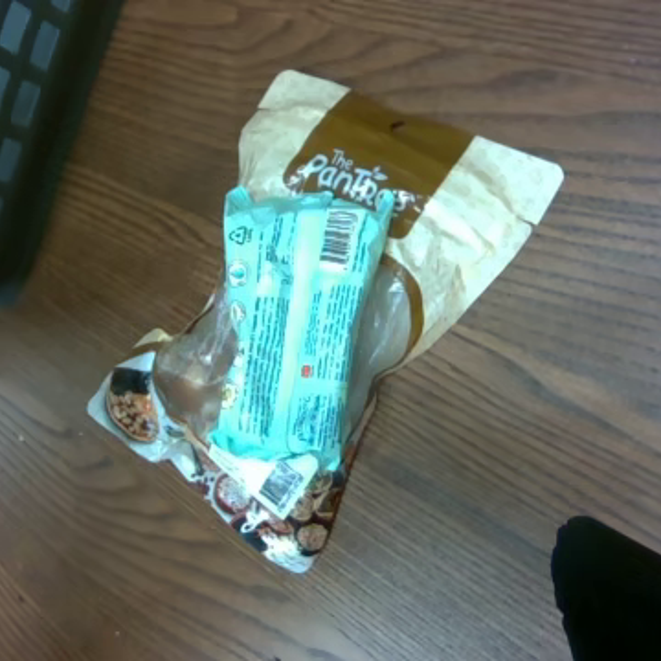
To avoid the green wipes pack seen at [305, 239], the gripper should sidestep left.
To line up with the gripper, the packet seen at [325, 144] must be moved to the left in this image.
